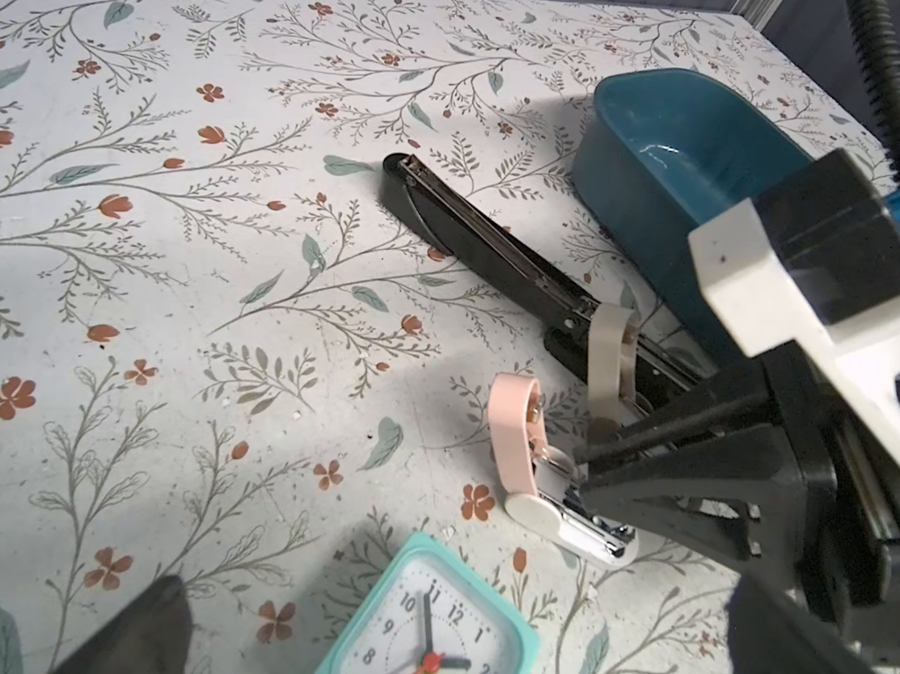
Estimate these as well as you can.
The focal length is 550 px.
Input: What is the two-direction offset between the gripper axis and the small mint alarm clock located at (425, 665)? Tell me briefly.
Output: Move the gripper 1.0cm left and 10.3cm down.
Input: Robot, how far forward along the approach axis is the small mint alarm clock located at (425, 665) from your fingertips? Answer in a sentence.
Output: Along the gripper's pointing direction, the small mint alarm clock located at (425, 665) lies ahead of the fingertips by 5.2cm.
